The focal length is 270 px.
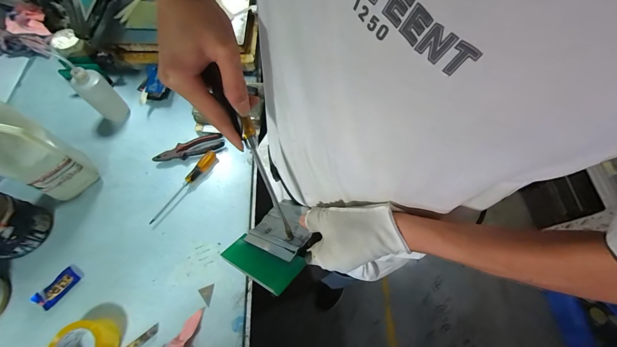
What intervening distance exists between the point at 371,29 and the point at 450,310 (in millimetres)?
1542

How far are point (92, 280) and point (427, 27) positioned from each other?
83.0 cm

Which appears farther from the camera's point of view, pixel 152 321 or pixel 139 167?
pixel 139 167

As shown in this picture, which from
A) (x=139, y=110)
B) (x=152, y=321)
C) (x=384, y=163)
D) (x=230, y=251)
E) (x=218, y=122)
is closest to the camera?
(x=384, y=163)

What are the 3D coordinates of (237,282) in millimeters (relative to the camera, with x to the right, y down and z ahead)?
(-169, 262, 643)

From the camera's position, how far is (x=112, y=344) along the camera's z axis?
1.856ft

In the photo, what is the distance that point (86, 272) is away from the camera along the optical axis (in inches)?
25.37

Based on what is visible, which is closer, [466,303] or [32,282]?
[32,282]

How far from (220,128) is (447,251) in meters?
0.260

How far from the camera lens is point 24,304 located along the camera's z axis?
62.2cm

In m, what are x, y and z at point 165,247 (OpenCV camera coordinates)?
(-0.359, 0.187, 0.676)

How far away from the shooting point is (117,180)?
72.6 cm

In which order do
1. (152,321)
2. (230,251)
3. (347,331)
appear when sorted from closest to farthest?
1. (230,251)
2. (152,321)
3. (347,331)

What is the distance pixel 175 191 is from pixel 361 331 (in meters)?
1.070

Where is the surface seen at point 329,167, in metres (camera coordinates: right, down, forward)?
(0.022, -0.006, 0.281)

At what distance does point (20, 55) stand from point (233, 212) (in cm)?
99.1

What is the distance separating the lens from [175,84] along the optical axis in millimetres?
235

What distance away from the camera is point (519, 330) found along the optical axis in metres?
1.306

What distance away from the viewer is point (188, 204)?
28.59 inches

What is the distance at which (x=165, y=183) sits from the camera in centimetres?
74.3

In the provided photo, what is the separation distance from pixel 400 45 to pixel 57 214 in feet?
2.988

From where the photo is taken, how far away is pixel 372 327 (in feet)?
4.173

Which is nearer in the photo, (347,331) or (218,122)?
(218,122)
